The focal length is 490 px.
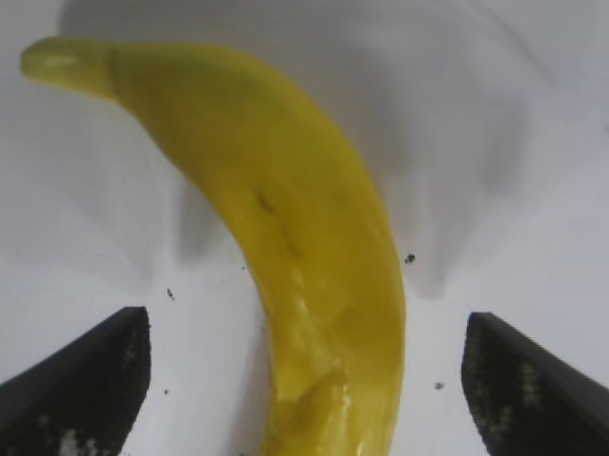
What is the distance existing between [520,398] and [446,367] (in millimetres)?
52

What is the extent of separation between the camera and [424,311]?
0.460 feet

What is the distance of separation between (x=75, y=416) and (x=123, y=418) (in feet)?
0.072

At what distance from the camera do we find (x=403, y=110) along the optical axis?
0.414ft

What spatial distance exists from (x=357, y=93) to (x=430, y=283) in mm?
56

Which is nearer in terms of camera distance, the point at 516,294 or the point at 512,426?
the point at 512,426

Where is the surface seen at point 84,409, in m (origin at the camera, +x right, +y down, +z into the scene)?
(-0.040, 0.035, 0.089)

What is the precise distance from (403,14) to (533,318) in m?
0.092

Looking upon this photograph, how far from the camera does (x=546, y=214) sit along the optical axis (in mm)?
136

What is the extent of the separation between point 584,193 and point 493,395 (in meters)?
0.065

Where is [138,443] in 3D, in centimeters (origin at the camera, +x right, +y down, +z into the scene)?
(-5.1, 6.9, 14.9)

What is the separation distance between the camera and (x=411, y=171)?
13.0 centimetres

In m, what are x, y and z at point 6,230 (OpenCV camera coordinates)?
(-0.079, 0.003, 0.129)

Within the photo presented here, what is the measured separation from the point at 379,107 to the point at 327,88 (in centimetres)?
1.4

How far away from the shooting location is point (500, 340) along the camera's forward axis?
4.06 inches

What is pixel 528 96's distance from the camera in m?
0.127

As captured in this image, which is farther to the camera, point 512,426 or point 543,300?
point 543,300

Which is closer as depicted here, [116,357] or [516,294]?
[116,357]

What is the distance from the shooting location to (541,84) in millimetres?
126

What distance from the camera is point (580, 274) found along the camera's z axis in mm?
139

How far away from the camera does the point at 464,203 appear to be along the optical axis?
13.2 cm
